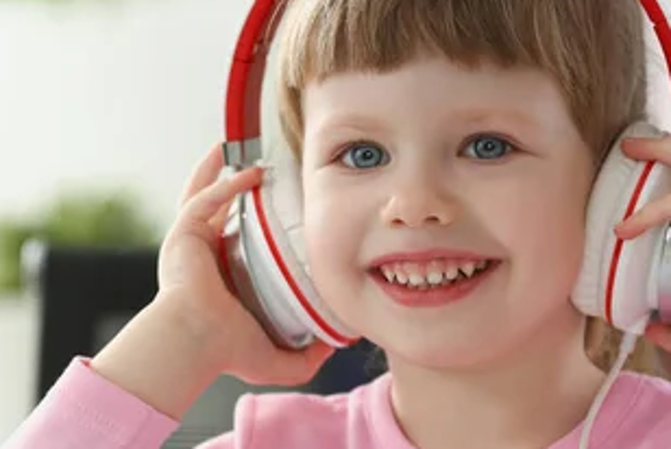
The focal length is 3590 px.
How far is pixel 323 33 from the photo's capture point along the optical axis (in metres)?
2.18

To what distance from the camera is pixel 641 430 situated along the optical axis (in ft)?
7.31

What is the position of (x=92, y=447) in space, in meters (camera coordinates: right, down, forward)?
(-0.15, 0.13, 2.14)

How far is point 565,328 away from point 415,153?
8.5 inches

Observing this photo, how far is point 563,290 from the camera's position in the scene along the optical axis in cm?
214

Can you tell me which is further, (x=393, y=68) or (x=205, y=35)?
(x=205, y=35)

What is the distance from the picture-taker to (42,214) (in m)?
4.93

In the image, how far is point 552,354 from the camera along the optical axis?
224 cm

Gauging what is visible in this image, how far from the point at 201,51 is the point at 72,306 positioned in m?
2.59

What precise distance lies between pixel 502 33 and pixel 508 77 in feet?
0.08

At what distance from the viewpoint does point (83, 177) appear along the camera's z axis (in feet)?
17.8

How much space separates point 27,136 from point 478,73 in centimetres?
345

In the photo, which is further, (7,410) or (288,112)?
(7,410)

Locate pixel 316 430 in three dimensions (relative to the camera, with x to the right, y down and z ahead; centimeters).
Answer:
(-1, 13, 235)

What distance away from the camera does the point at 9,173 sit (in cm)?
552

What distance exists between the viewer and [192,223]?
2343 mm

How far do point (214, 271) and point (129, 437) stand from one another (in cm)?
21

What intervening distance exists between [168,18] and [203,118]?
6.4 inches

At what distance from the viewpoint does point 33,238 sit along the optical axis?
16.1 ft

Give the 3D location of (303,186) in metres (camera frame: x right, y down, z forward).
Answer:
(-0.02, -0.02, 2.22)

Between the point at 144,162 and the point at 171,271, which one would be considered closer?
the point at 171,271
